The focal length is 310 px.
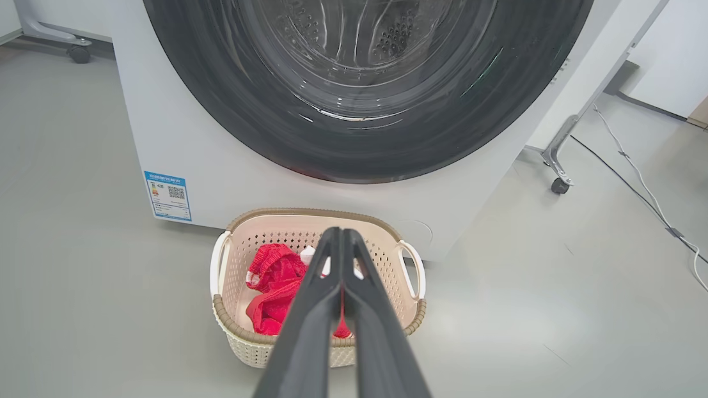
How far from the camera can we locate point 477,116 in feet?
1.245

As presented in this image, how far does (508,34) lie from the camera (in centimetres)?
32.7

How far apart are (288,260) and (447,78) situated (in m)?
0.340

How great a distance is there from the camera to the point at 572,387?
0.552 meters

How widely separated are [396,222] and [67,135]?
0.756 meters

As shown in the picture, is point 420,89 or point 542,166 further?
point 542,166

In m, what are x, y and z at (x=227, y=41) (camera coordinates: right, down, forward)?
(-0.144, -0.178, 0.344)

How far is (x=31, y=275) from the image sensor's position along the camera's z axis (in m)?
0.445

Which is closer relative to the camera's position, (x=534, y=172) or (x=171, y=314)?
(x=171, y=314)

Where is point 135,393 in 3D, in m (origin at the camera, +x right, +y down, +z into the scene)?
(-0.272, 0.244, 0.382)

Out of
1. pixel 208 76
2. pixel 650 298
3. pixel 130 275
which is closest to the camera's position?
pixel 208 76

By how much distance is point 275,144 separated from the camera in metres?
0.411

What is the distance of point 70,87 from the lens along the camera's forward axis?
792mm

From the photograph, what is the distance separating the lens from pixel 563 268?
0.786 m

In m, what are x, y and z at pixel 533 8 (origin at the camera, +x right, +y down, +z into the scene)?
(0.182, -0.193, 0.307)

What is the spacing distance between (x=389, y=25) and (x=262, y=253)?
0.361 m

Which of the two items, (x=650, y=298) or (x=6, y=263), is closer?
(x=6, y=263)

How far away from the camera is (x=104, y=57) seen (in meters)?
0.937

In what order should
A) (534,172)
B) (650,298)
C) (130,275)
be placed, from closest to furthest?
(130,275), (650,298), (534,172)

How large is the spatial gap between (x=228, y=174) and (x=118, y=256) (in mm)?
237

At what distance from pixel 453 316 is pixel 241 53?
55.4 cm

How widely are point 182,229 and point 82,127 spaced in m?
0.414

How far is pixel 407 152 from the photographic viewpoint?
41.5 cm
